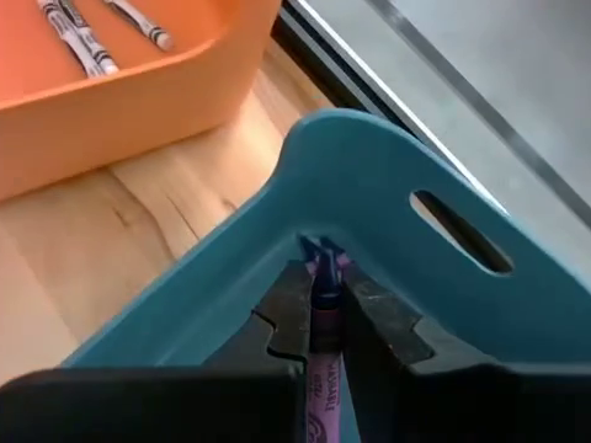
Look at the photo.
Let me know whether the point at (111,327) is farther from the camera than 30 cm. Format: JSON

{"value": false}

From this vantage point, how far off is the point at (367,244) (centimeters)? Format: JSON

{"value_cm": 19.4}

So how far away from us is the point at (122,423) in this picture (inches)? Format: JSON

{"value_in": 1.4}

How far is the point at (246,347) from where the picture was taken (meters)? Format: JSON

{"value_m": 0.063}

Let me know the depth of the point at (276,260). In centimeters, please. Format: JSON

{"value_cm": 19.6}

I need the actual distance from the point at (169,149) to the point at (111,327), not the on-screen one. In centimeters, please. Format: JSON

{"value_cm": 11.3}

